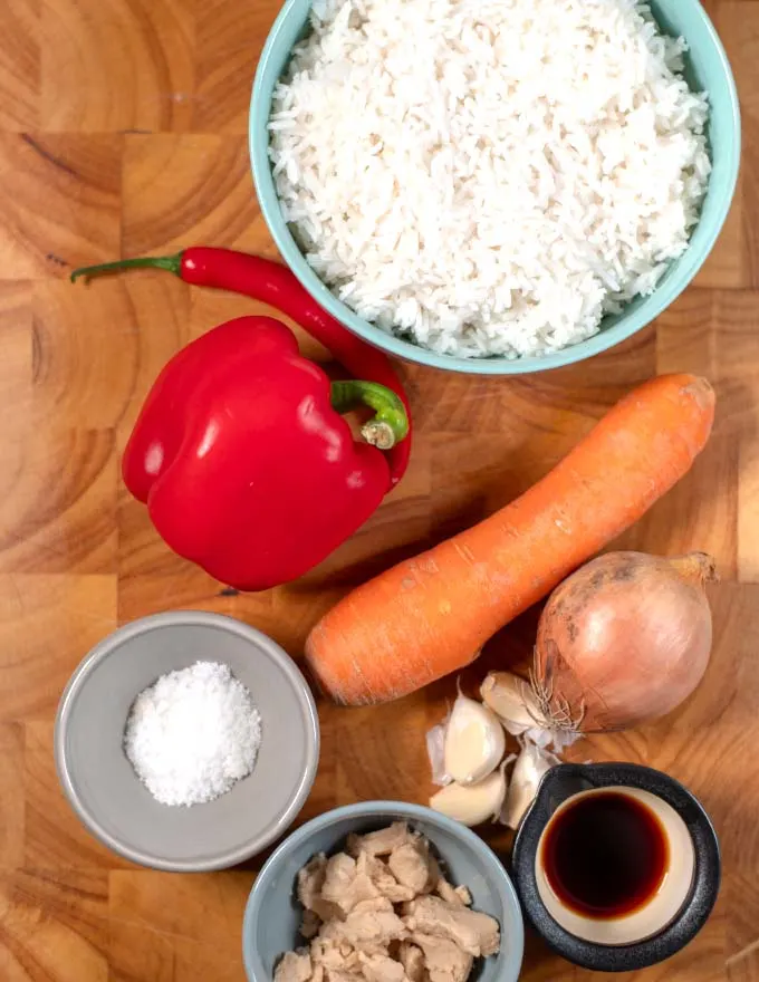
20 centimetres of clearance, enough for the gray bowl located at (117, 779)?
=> yes
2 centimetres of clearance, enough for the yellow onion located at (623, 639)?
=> no
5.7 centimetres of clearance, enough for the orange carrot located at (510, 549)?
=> yes
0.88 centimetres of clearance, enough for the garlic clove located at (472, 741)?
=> no
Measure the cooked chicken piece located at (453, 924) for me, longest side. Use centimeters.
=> 3.4
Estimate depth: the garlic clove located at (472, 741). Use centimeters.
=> 51.7
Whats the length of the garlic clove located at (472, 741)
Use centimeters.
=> 2.9
